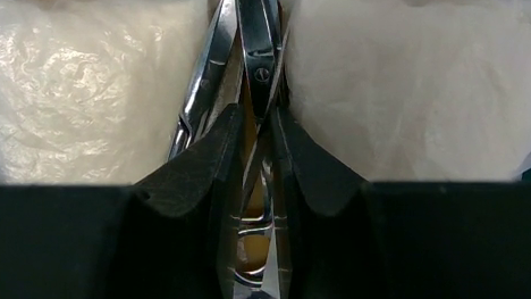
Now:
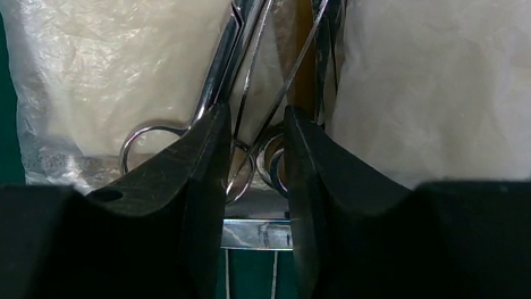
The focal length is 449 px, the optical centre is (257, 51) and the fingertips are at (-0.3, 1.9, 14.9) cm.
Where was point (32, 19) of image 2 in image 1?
out of view
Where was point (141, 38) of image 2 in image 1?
[95, 148]
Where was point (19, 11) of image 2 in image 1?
out of view
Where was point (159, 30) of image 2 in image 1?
[111, 141]
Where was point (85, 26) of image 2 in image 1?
[44, 140]
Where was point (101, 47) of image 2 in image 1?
[59, 157]
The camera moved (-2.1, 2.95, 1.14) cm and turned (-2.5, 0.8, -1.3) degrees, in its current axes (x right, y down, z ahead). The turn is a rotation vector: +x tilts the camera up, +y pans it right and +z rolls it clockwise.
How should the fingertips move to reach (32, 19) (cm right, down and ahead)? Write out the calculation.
Match in image 1: out of view, so can't triangulate
Depth ~ 13.7 cm
Right of the camera = (x - centre x) * depth / focal length = (32 - 257) * 13.7 / 449 = -6.9 cm
Down from the camera = (y - centre y) * depth / focal length = (19 - 51) * 13.7 / 449 = -1.0 cm
Offset = (right, down, depth) - fingertips = (-6.9, -1.0, 13.7) - (-0.3, 1.9, 14.9) = (-6.6, -2.9, -1.2) cm
Between the fingers? no
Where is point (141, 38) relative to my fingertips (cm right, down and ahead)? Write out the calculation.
Match in image 1: (95, 148)
Lens distortion: small
Corrected for the turn = (95, 148) rotated by (2.5, -0.8, 1.3) degrees = (87, 124)
Disparity in y = 124 - 38 = 86 px
Pixels from centre = 124 - 51 = 73 px
Depth = (focal length * move down - pixels from centre * move ahead) / disparity = (449 * 2.95 - 73 * 1.14) / 86 = (1324.55 - 83.22) / 86 = 1241.33 / 86 = 14.4 cm
Right of the camera = (x - centre x) * depth / focal length = (141 - 257) * 14.4 / 449 = -3.7 cm
Down from the camera = (y - centre y) * depth / focal length = (38 - 51) * 14.4 / 449 = -0.4 cm
Offset = (right, down, depth) - fingertips = (-3.7, -0.4, 14.4) - (-0.3, 1.9, 14.9) = (-3.4, -2.3, -0.5) cm
Between the fingers? no
